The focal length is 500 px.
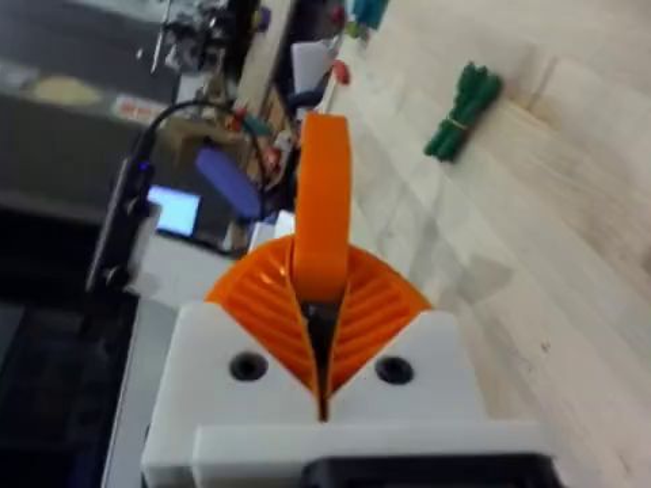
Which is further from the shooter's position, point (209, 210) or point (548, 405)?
point (209, 210)

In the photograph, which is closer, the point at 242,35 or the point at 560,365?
the point at 560,365

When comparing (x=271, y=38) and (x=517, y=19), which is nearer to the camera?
(x=517, y=19)

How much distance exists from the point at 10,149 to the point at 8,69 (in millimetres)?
560

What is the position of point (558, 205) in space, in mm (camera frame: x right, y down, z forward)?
(167, -28, 363)

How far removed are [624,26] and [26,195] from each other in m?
4.000

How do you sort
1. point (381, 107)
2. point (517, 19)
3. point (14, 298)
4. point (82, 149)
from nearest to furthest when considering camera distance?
1. point (517, 19)
2. point (381, 107)
3. point (14, 298)
4. point (82, 149)

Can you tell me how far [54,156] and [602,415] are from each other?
3.807 m

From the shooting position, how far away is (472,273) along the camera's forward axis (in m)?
0.438

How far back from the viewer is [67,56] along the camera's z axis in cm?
375.2

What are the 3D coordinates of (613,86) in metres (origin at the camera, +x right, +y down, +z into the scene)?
(0.191, -0.105, 0.336)

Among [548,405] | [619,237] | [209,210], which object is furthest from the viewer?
[209,210]

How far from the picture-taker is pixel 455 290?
45.7 cm

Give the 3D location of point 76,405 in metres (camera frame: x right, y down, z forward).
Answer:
(-1.532, 0.999, 3.007)

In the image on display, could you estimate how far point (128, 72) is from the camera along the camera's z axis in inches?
155.27

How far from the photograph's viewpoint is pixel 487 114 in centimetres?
46.2

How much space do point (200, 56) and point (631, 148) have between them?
4002 mm

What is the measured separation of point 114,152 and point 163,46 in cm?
109.7

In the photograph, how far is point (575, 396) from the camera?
0.319m

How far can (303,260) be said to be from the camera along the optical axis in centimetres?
14.4

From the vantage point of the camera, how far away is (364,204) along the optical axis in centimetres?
68.9

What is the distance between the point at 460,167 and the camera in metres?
0.487

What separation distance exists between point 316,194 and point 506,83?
0.359 meters
